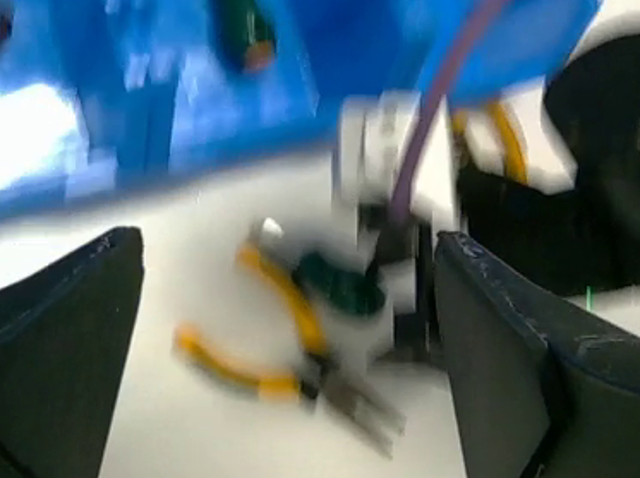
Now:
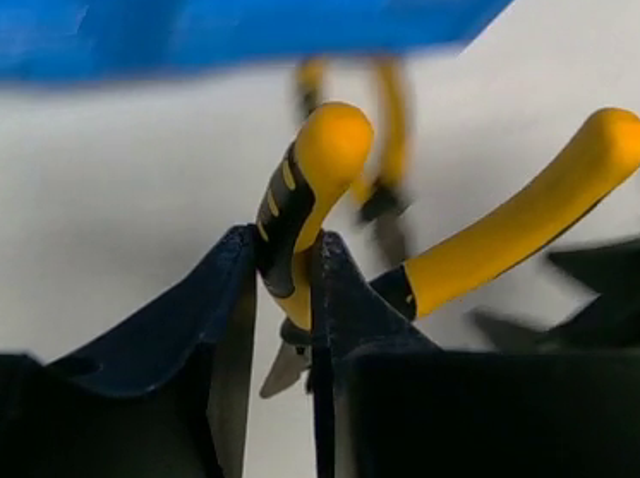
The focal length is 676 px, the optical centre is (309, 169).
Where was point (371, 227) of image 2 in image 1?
hidden
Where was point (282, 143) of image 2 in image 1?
[447, 174]
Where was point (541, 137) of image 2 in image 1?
hidden
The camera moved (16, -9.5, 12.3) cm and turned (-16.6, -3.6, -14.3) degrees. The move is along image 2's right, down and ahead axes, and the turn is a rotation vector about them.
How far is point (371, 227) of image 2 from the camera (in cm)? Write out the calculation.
Match in image 1: hidden, so can't triangulate
Depth by eye ≈ 37.4 cm
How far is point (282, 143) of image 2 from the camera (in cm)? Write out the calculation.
Match in image 1: (447, 174)
Lens distortion: small
Corrected for the turn = (447, 174) rotated by (16.6, 3.6, 14.3) degrees = (517, 16)
Disparity in x = 517 - 282 = 235 px
Pixels from centre = 517 - 309 = 208 px
Depth = (focal length * move right - pixels from centre * move ahead) / disparity = (676 * 16 - 208 * 12.3) / 235 = (10816 - 2558.4) / 235 = 8257.6 / 235 = 35.1 cm
